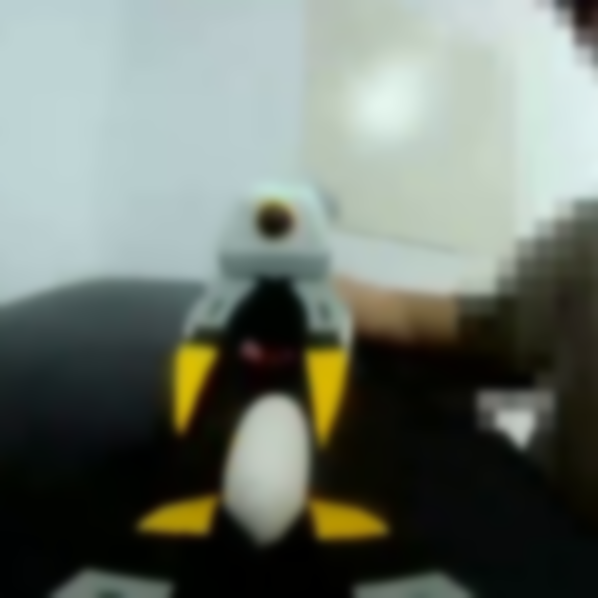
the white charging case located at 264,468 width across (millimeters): 27
